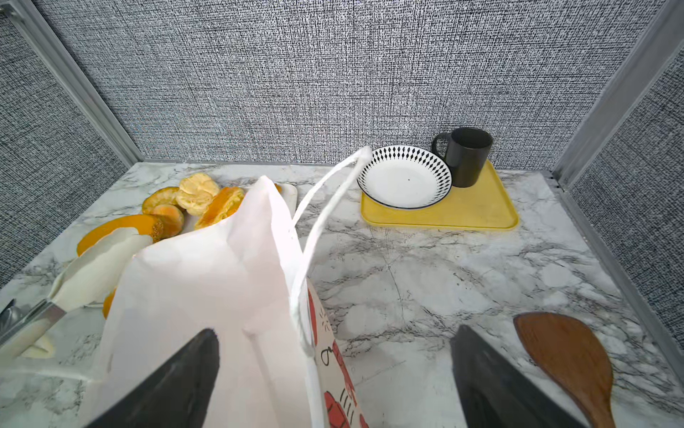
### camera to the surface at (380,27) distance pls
approx. 17.8 inches

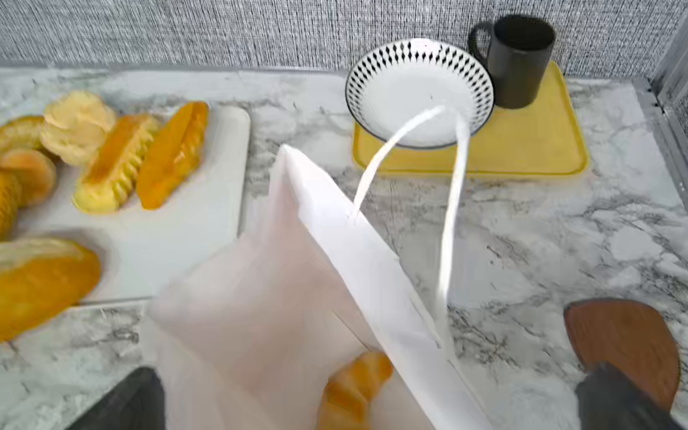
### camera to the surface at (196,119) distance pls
approx. 22.8 inches

